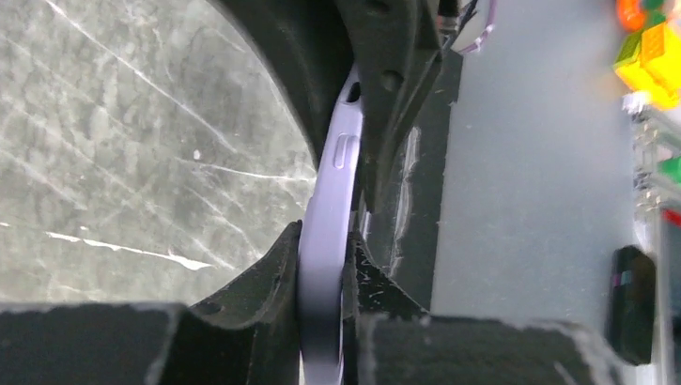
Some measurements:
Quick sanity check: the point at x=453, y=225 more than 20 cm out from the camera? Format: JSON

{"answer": true}

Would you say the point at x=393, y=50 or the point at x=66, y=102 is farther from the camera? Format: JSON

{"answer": "point at x=66, y=102"}

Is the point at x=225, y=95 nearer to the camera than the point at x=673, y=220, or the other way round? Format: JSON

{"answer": "point at x=225, y=95"}

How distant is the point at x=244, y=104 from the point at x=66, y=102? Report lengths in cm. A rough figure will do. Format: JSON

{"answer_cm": 13}

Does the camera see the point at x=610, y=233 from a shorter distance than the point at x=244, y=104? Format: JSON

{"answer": false}

